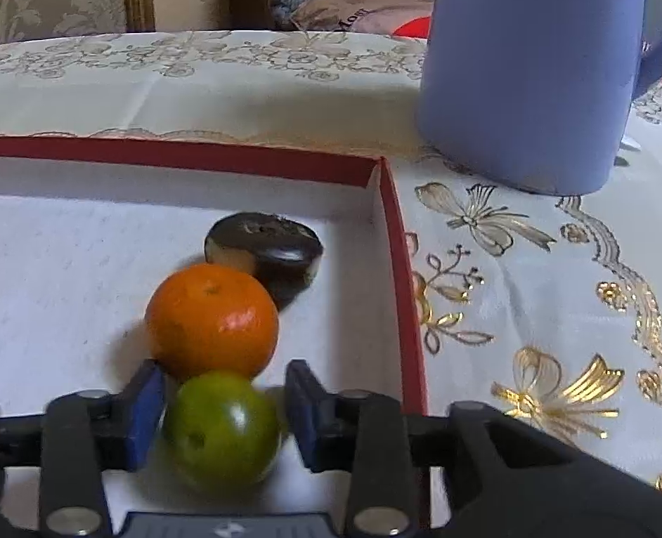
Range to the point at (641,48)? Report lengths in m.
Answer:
0.270
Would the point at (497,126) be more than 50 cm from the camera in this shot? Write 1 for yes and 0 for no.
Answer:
0
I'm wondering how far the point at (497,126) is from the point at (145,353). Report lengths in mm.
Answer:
229
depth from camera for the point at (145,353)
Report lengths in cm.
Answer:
17.6
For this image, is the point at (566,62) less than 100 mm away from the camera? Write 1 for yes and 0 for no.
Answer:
0
